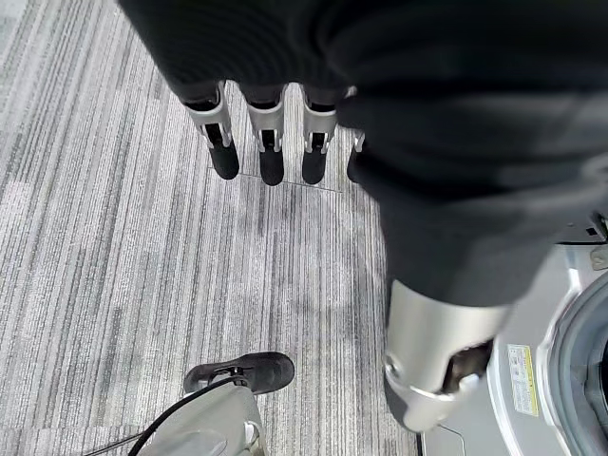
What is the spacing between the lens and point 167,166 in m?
0.599

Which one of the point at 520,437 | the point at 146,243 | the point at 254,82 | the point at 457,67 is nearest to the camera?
the point at 457,67

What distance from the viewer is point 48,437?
0.467 meters

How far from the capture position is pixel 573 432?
1.274 ft

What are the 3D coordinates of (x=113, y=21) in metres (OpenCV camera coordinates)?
(-0.419, -0.479, 0.640)

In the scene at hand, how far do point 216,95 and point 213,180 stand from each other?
532 millimetres

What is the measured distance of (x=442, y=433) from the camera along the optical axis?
583 millimetres

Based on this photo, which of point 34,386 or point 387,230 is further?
point 34,386

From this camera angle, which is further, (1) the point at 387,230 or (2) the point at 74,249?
(2) the point at 74,249

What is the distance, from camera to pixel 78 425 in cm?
47.9

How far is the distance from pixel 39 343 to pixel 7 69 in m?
0.518

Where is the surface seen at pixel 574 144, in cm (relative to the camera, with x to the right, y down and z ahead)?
(4.5, -1.7, 5.1)

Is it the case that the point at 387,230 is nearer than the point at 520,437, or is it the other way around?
the point at 387,230

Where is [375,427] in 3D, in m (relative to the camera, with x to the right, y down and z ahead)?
(0.132, 0.361, 0.588)

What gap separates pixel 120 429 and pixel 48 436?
10.4 cm

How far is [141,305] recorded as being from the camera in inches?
20.95

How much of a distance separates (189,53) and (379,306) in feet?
2.096

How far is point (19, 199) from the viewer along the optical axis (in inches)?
20.61

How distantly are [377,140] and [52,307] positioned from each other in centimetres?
63.8

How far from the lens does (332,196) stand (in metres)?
0.681

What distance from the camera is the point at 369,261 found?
67.0 cm

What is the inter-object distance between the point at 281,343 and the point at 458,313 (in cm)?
53.4

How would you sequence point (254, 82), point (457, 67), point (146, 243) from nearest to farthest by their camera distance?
1. point (457, 67)
2. point (254, 82)
3. point (146, 243)
